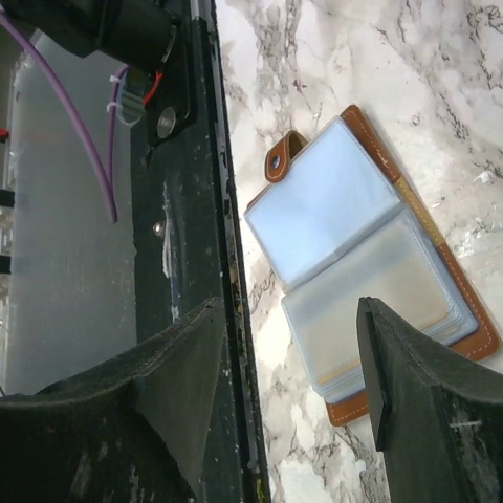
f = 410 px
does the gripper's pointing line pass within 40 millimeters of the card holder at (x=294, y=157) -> Yep.
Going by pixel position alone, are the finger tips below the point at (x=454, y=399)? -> Nope.
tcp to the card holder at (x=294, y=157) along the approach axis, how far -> 0.120 meters in the pointing direction.
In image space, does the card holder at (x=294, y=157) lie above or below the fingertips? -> The card holder at (x=294, y=157) appears above the fingertips in the photo.
